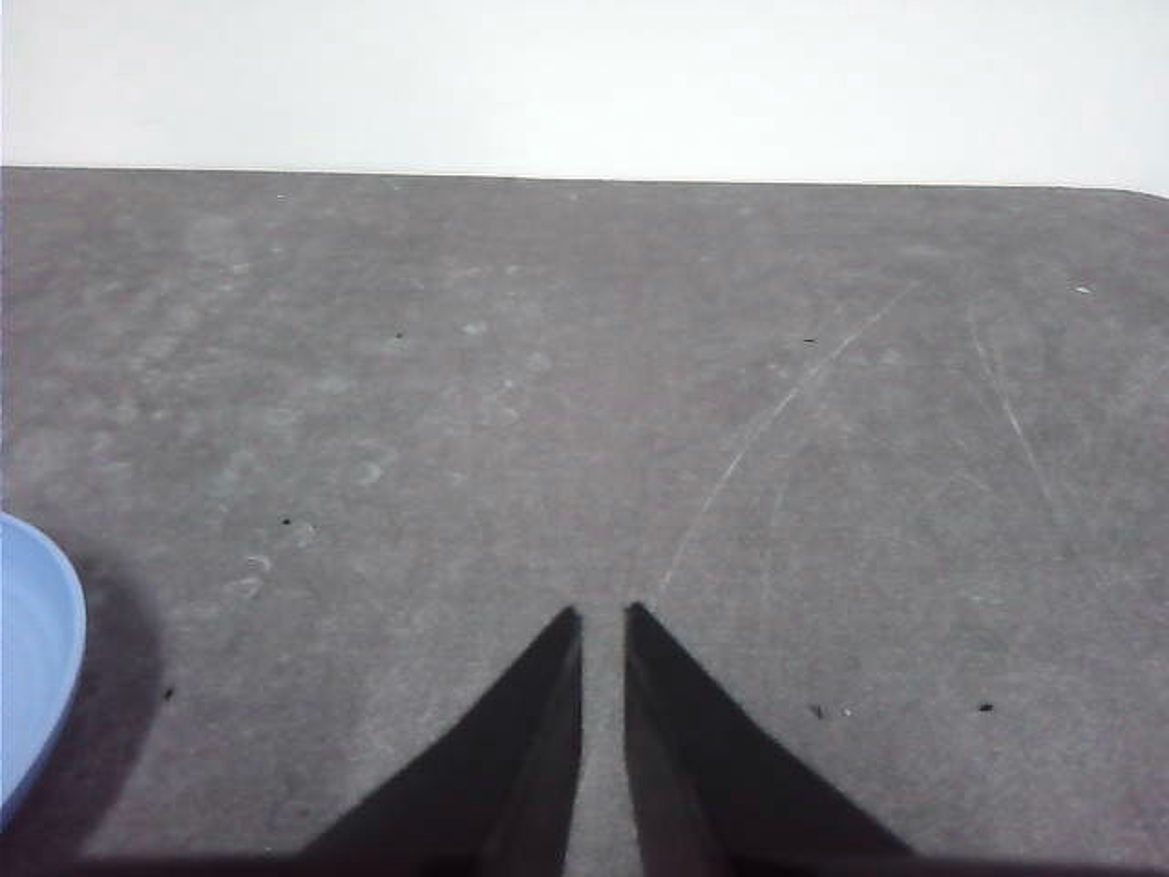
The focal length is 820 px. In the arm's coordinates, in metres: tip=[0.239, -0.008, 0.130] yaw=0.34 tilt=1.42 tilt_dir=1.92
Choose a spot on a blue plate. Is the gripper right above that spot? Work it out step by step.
Blue plate: pixel (31, 658)
Where the gripper would land: below the picture
Error right in the picture ~ -0.174 m
Error up in the picture ~ 0.091 m
Picture right, in the arm's axes = (cos(yaw), sin(yaw)) = (cos(0.34), sin(0.34)) = (0.943, 0.333)
Picture up, in the arm's axes = (-sin(yaw), cos(yaw)) = (-0.333, 0.943)
Move = error right * picture right + error up * picture up = -0.174 * (0.943, 0.333) + 0.091 * (-0.333, 0.943) = (-0.194, 0.028) m
Target = tip + move = (0.239, -0.008) + (-0.194, 0.028) = (0.045, 0.020) m
Length of the move = sqrt((-0.194)**2 + 0.028**2) = 0.196 m
Lined up (within 0.02 m)? 0.196 >= 0.02, so no
